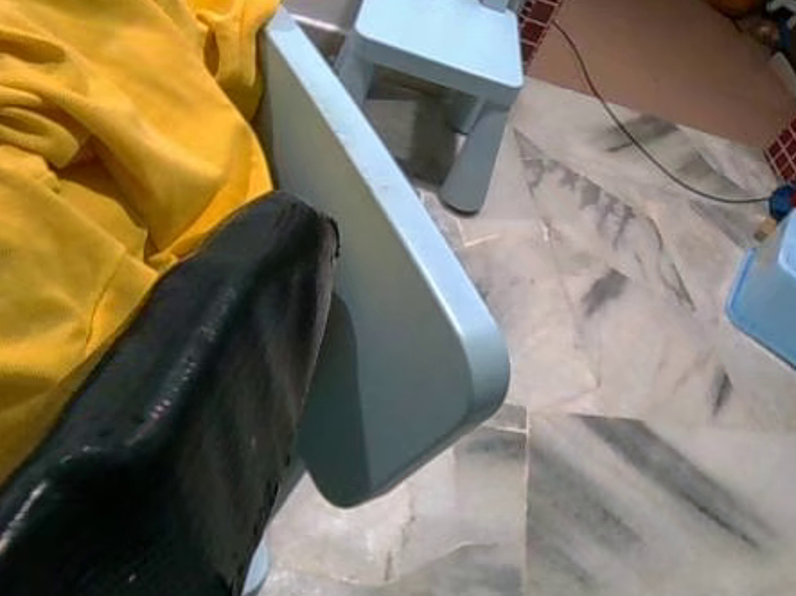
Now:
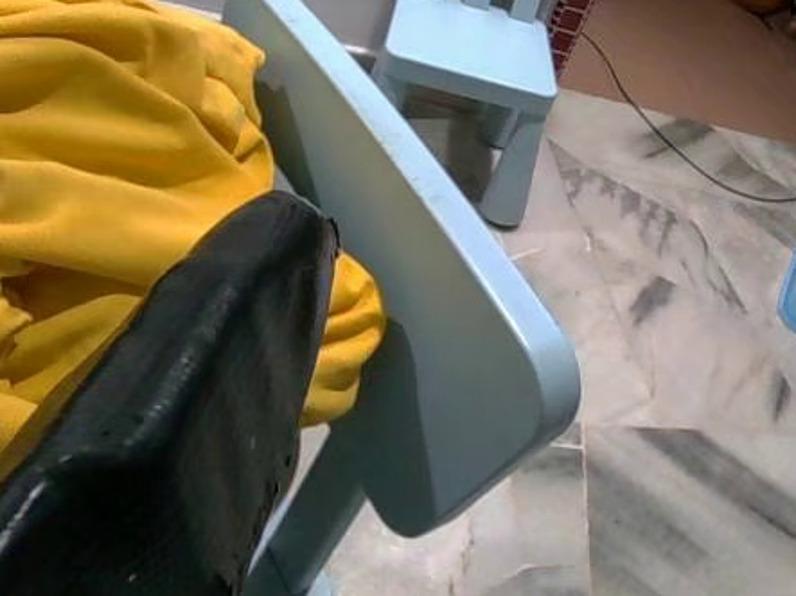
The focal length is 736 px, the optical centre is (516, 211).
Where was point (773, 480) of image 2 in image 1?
[708, 470]
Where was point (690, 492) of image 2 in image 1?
[628, 479]
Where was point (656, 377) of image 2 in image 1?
[603, 367]
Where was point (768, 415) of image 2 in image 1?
[708, 409]
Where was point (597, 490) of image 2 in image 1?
[538, 474]
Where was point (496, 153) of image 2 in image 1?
[461, 138]
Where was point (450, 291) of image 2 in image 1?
[393, 278]
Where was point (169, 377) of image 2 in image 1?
on the gripper
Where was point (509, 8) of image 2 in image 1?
out of view
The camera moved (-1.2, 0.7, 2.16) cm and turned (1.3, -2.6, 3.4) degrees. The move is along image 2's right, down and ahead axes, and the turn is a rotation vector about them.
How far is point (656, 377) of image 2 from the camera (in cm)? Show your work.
In image 1: (603, 367)
Lens distortion: small
Corrected for the turn = (603, 367) rotated by (-1.3, 2.6, -3.4) degrees = (647, 379)
Shift in x = 647 - 656 = -9 px, too small to triangulate
Depth by eye ≈ 119.5 cm
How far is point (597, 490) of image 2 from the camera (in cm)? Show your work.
In image 1: (538, 474)
Lens distortion: small
Corrected for the turn = (538, 474) rotated by (-1.3, 2.6, -3.4) degrees = (588, 491)
Shift in x = 588 - 597 = -9 px, too small to triangulate
Depth by eye ≈ 102.3 cm
